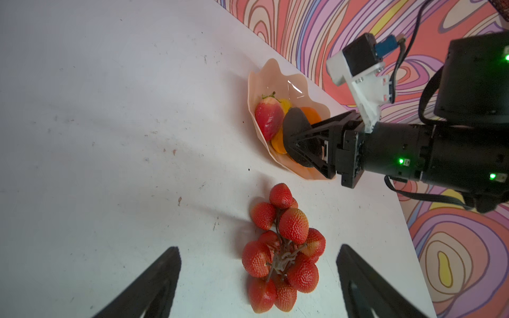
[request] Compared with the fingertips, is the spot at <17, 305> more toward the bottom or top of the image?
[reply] bottom
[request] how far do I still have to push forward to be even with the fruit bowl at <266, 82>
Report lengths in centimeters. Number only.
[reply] 33.3
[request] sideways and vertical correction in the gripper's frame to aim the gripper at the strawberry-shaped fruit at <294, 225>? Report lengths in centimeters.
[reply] right: 5.0, down: 8.3
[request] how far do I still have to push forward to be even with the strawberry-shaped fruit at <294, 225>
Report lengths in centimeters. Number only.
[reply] 9.9
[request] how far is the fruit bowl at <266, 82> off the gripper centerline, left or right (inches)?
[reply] right: 1.0
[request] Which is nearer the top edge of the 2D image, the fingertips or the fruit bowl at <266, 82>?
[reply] the fruit bowl at <266, 82>
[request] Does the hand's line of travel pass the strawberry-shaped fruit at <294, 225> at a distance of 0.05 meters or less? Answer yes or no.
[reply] no
